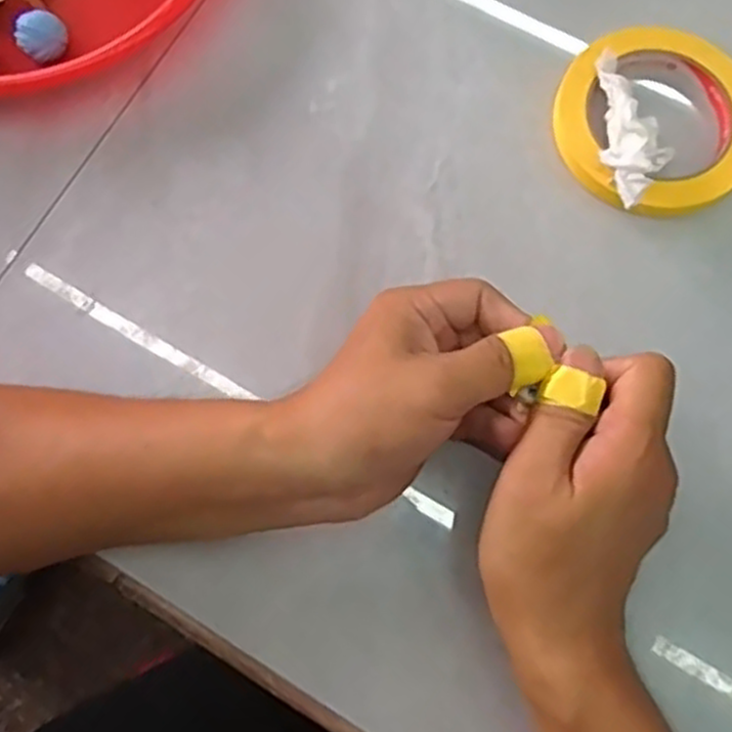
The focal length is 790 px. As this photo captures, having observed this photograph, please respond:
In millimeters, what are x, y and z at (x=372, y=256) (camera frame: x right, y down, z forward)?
(3, -61, 429)

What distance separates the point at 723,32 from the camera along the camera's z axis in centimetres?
45.2

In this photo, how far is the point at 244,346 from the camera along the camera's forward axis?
42.6 cm

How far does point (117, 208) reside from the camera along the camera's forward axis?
43.7 cm

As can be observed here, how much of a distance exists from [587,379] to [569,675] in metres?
0.115

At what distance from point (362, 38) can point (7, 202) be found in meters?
0.226

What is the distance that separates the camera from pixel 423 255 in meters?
0.430

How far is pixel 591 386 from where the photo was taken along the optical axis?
339mm

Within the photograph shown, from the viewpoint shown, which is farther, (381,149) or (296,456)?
(381,149)

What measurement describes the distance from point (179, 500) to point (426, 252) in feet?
0.606

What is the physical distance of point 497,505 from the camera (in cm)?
33.2

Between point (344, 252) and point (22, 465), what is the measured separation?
7.55 inches

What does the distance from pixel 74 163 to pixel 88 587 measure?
32.00 inches

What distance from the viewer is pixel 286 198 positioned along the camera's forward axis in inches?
17.06

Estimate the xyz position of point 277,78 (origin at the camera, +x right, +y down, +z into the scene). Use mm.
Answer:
(-52, -169, 449)

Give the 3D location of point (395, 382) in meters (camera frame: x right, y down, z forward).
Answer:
(0.012, 0.006, 0.327)

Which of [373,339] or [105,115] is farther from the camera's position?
[105,115]

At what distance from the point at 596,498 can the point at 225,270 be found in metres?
0.224

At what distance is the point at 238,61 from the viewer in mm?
450

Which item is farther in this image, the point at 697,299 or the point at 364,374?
the point at 697,299

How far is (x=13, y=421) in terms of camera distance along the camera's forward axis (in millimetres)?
347
